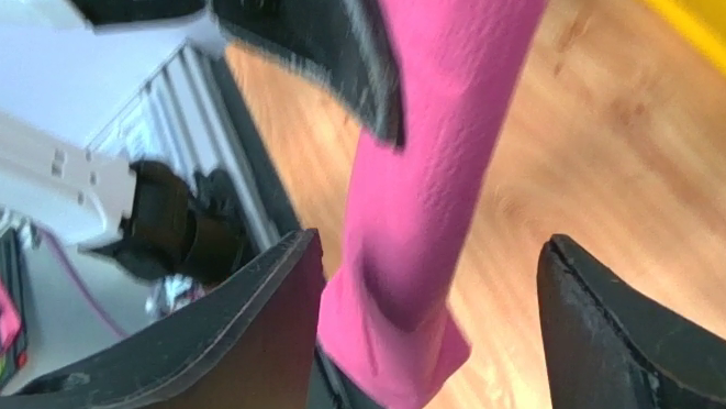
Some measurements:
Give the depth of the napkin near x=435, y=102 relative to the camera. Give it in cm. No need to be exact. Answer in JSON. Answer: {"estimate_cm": 12}
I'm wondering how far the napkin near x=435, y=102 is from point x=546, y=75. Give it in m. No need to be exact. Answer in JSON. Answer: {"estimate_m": 0.44}
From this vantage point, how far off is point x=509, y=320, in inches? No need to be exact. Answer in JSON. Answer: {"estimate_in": 20}
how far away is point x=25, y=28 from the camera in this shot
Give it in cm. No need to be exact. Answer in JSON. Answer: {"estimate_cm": 80}
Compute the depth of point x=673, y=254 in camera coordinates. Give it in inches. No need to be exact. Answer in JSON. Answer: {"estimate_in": 17}
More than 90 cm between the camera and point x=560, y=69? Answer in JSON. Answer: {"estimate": false}
